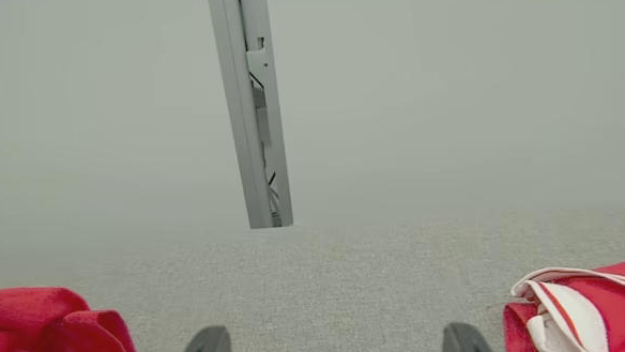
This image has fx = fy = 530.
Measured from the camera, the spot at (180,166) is 743 millimeters away.
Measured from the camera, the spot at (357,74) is 704 millimeters away.
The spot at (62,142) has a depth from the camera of 735 millimeters.
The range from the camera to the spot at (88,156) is 741 millimeters.
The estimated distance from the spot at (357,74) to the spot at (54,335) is 535 millimeters.
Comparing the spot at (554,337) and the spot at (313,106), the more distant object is the spot at (313,106).
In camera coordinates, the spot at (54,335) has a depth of 245 millimeters.
